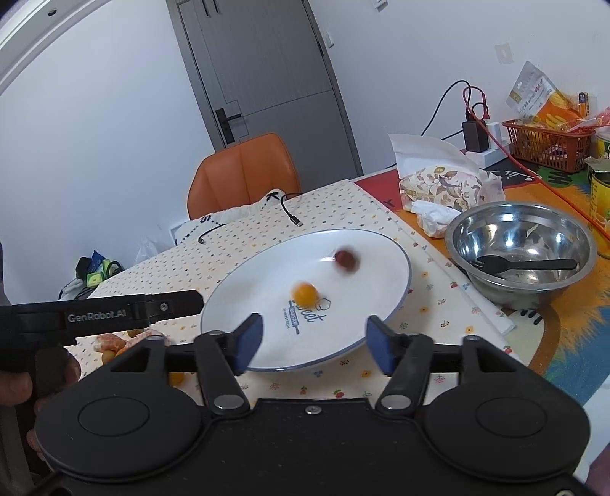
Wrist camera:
(1) If the picture were rotated 90 degrees clockwise, would the small orange fruit at (x=304, y=292) appear below or above the tissue pack?
Solution: Above.
(2) If the camera had to face away from the steel bowl at (x=520, y=253), which way would it rotate, left or right?
Solution: Left.
(3) If the tissue pack were knocked straight sideways toward the closer of the photo's left and right edges, which edge would it head for, left or right?
Solution: Right.
